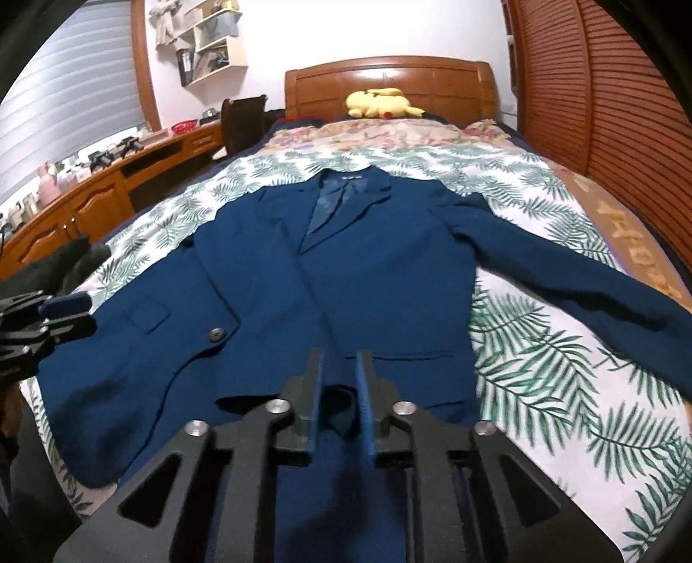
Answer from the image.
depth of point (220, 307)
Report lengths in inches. Roughly 10.9 in.
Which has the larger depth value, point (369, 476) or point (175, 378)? Point (175, 378).
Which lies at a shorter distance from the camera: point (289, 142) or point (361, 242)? Point (361, 242).
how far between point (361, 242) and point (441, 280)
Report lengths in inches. Roughly 5.1 in.
